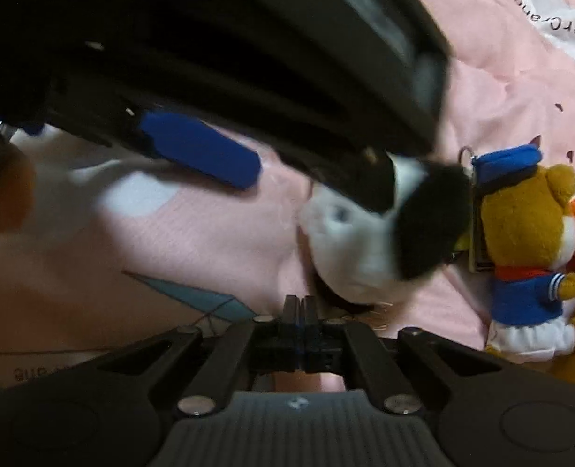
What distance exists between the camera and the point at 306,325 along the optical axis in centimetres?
10.3

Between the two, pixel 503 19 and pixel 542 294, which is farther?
pixel 503 19

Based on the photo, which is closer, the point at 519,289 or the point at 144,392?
the point at 144,392

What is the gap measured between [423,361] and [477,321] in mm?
154

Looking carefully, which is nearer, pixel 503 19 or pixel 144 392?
pixel 144 392

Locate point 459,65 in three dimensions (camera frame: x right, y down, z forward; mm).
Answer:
(151, -147, 256)

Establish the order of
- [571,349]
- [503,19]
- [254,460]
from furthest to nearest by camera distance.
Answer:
[503,19] > [571,349] > [254,460]

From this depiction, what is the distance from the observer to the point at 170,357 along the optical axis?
7.3 centimetres

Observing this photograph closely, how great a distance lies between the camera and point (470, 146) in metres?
0.224

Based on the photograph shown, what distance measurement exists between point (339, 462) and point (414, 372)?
1.46 inches

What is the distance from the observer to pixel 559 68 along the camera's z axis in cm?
26.8

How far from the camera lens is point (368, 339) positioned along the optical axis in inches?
3.31

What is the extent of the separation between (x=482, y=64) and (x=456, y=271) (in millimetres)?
202

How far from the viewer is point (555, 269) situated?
152mm

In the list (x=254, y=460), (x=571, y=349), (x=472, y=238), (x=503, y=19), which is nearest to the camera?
(x=254, y=460)

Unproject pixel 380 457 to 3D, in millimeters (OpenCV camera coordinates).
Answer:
(13, 34, 43)

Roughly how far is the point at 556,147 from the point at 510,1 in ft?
0.890

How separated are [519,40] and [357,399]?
1.377 ft

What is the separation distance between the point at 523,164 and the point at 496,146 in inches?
2.48

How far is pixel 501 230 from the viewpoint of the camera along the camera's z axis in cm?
17.1

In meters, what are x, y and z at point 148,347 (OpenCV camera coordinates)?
(-0.034, 0.028, 0.078)

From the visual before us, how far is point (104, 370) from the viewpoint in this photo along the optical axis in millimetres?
66

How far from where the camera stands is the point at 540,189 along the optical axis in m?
0.154
